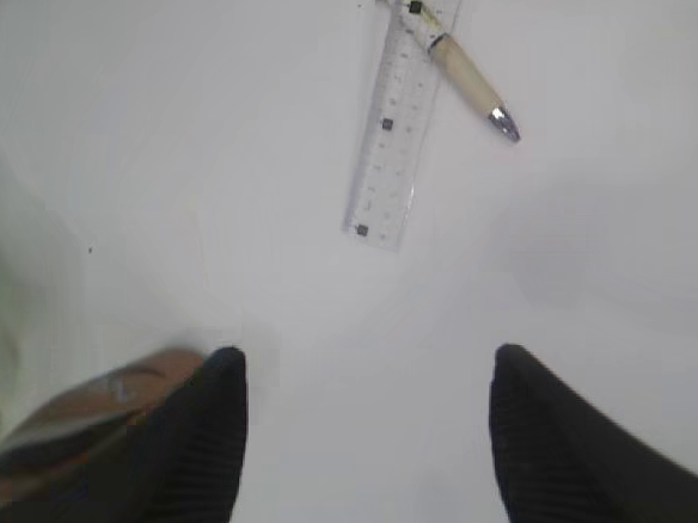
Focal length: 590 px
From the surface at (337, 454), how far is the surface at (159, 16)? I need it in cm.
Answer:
The distance is about 23.7 centimeters.
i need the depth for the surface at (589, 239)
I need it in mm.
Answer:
250 millimeters.
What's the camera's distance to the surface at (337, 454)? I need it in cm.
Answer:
Somewhere near 29.4 centimeters.
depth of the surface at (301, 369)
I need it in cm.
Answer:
It's 29.5 centimeters away.
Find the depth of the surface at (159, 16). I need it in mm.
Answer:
Its depth is about 296 millimeters.
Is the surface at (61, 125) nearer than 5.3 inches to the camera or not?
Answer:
no
